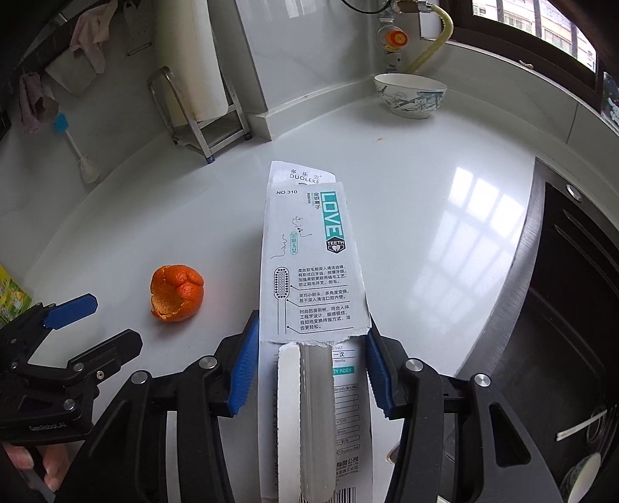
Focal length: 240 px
Q1. Please give distance of the torn toothbrush package at (309, 247) from the spot at pixel (278, 334). Give it in metres.
A1. 0.049

Q2. Guess how far the torn toothbrush package at (309, 247) is from the lens. Give it in metres.
A2. 0.128

Q3. Is it the spot at pixel (186, 152) or the patterned bowl at (409, 94) that's closer to the camera?
A3. patterned bowl at (409, 94)

Q4. What's the z-distance of the spot at pixel (278, 334) from the camera? Give it in metres.
A4. 0.105

